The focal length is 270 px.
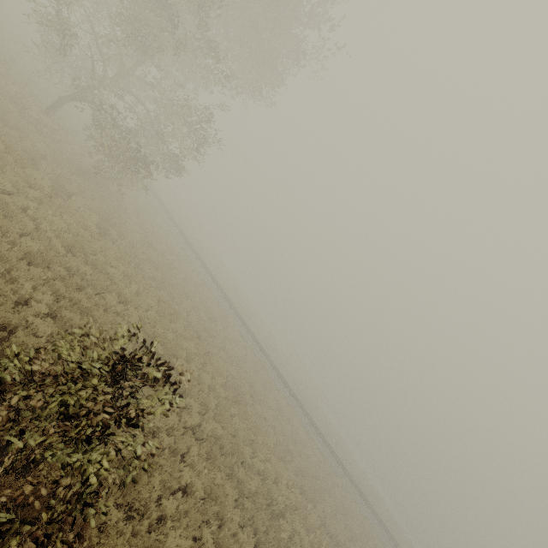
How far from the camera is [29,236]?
8062mm

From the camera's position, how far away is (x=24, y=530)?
12.0ft

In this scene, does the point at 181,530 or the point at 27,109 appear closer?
the point at 181,530

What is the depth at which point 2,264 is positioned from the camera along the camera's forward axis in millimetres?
6574

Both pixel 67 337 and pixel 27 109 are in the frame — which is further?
pixel 27 109

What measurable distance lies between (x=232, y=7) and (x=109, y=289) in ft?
57.6

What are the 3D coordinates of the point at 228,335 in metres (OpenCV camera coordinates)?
(-3.46, 4.63, 20.72)

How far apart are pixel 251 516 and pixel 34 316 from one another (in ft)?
28.9

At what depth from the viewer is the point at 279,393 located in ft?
82.3

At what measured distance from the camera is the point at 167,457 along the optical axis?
7.44 meters

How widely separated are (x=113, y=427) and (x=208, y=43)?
1518 cm

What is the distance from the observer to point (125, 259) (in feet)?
43.9

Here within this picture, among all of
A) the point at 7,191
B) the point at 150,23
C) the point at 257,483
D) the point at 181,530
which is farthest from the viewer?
the point at 150,23

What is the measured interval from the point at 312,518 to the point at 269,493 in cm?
344

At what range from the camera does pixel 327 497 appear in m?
16.8

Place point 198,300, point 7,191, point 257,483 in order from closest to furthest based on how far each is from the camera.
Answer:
point 7,191
point 257,483
point 198,300

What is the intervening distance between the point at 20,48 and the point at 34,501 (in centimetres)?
3144

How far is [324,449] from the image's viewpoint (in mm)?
25719

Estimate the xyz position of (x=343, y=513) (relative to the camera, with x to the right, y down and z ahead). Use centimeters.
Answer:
(442, 1515, 1734)

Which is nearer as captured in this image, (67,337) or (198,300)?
(67,337)

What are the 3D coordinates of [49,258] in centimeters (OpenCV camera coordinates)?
(-645, -45, 787)

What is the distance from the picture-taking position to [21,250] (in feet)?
24.9
